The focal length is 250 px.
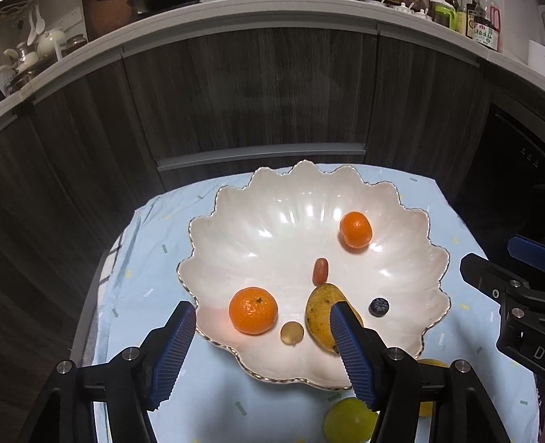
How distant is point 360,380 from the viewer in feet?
0.234

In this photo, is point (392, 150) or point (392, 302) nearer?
point (392, 302)

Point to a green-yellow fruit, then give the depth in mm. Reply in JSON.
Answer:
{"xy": [349, 422], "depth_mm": 139}

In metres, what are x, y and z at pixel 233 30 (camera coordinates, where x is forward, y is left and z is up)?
(0.412, 0.077, 0.413)

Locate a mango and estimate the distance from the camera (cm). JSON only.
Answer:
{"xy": [322, 314], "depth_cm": 21.5}

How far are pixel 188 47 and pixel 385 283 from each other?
57.9cm

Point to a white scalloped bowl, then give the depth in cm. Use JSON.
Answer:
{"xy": [286, 226], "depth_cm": 33.5}

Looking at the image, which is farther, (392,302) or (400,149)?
(400,149)

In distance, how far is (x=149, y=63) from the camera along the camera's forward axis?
434mm

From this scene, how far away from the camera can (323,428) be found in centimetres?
15.2

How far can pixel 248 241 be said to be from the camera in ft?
1.025

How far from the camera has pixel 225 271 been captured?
10.82 inches

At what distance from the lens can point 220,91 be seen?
0.515 m

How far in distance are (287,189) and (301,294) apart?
0.144 metres

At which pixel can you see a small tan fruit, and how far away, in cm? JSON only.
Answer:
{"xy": [292, 333], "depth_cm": 21.6}

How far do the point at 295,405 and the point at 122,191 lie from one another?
29.52 inches

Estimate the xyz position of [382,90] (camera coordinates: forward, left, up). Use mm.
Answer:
(521, -279, 335)

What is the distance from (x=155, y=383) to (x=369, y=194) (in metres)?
0.321

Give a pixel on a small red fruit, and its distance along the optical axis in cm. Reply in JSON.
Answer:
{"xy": [321, 271], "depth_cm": 26.0}

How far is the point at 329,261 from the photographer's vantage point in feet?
0.979

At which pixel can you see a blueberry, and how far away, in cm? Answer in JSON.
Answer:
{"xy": [379, 306], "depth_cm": 23.6}

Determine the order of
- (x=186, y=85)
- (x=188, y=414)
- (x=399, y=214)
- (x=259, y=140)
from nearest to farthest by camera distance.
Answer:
1. (x=188, y=414)
2. (x=399, y=214)
3. (x=186, y=85)
4. (x=259, y=140)

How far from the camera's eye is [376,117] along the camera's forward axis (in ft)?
1.887
